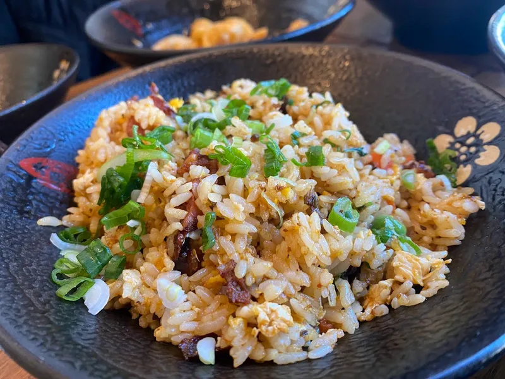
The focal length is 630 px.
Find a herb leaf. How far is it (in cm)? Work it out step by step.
Location: (442, 162)
Endpoints: (427, 140), (456, 186)
Apparent span = √((456 - 427)² + (186 - 140)²) = 54 px
Actual span ≈ 2.5 cm
Depth = focal length × actual span / apparent span = 630 × 2.5 / 54 = 29.2 cm
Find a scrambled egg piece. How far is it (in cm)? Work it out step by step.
Location: (268, 317)
Endpoints: (237, 309), (293, 323)
Apparent span = √((293 - 237)² + (323 - 309)²) = 58 px
Actual span ≈ 2.0 cm
Depth = focal length × actual span / apparent span = 630 × 2.0 / 58 = 21.7 cm
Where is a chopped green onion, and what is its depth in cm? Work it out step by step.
Location: (136, 159)
Endpoints: (98, 170), (169, 153)
Apparent span = √((169 - 98)² + (170 - 153)²) = 73 px
Actual span ≈ 3.1 cm
Depth = focal length × actual span / apparent span = 630 × 3.1 / 73 = 26.8 cm
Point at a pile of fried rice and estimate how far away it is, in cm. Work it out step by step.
Location: (268, 227)
Endpoints: (63, 218), (461, 240)
Apparent span = √((461 - 63)² + (240 - 218)²) = 399 px
Actual span ≈ 15.6 cm
Depth = focal length × actual span / apparent span = 630 × 15.6 / 399 = 24.6 cm
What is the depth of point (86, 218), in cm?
28.4
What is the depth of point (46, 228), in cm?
27.4
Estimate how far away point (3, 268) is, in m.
0.241
